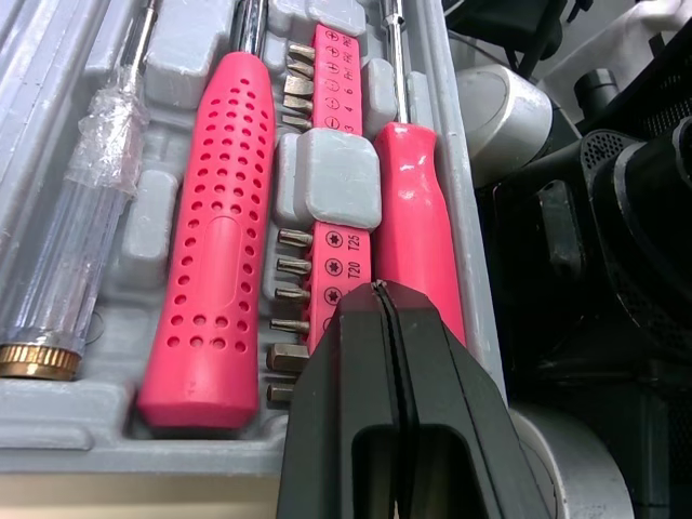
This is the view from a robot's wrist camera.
Which one is deeper in the image, pixel (318, 397) or pixel (353, 197)? Tell me briefly.
Pixel (353, 197) sits farther back.

Depth to pixel (110, 276), please. Give it in cm. Tell me briefly.
Somewhere near 9.7 cm.

Pixel (384, 298) — depth, in cm? Tell me briefly.
The camera is 8.2 cm from pixel (384, 298).

